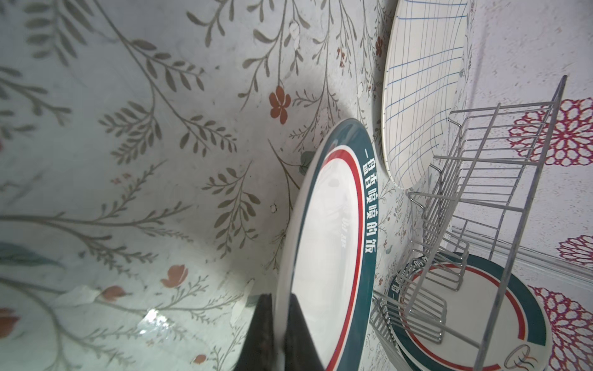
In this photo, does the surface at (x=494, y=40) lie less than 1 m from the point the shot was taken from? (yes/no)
yes
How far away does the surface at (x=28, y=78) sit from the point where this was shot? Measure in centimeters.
approximately 6 cm
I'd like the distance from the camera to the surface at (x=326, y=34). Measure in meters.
approximately 0.14 m
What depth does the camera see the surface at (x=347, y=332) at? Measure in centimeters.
approximately 20 cm
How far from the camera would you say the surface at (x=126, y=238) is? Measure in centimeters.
approximately 8 cm
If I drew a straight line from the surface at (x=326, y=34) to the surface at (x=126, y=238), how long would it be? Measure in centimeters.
approximately 16 cm
